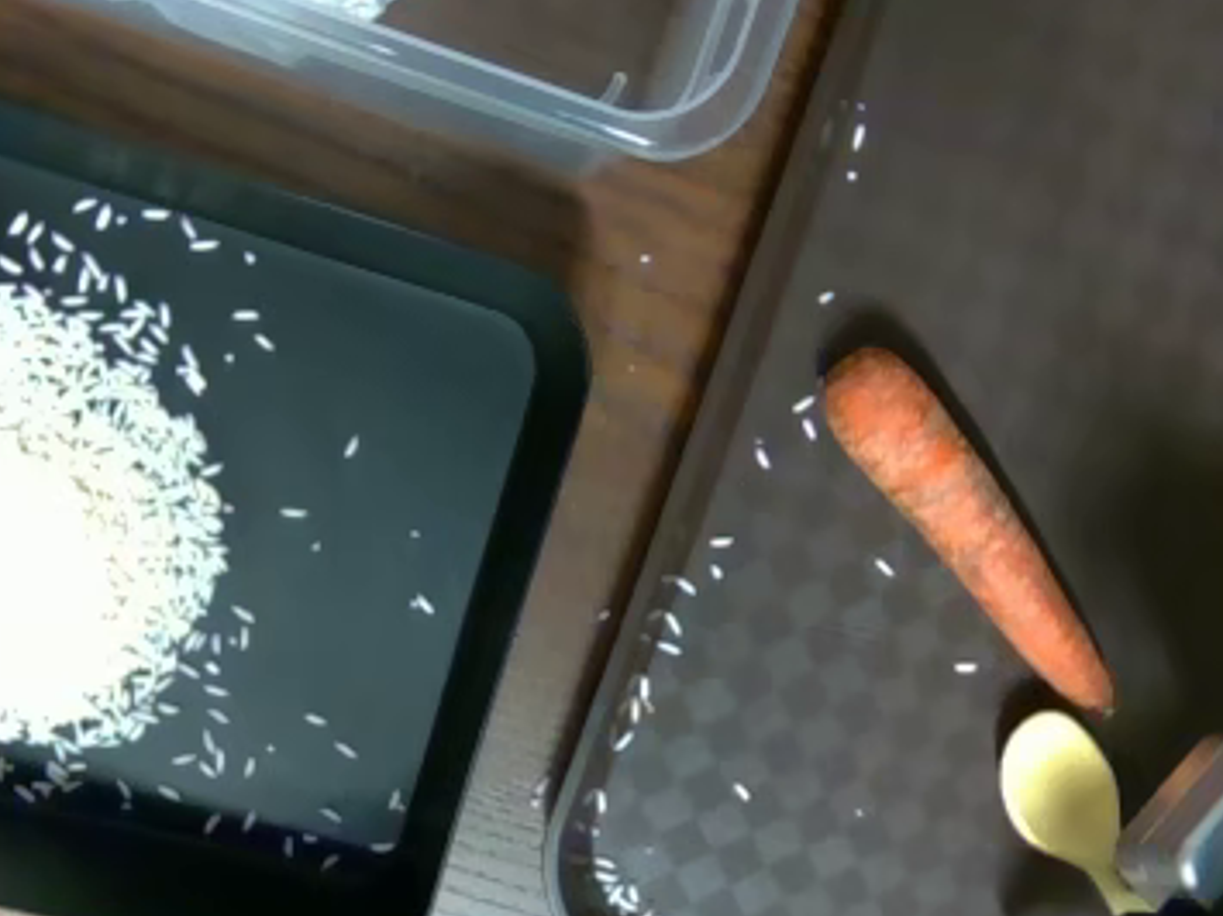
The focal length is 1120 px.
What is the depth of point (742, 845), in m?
0.332
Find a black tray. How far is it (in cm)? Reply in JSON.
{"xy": [425, 359], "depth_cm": 29.8}
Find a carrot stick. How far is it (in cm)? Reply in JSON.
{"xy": [907, 445], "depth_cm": 29.3}
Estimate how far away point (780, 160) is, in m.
0.298
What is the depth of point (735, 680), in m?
0.322
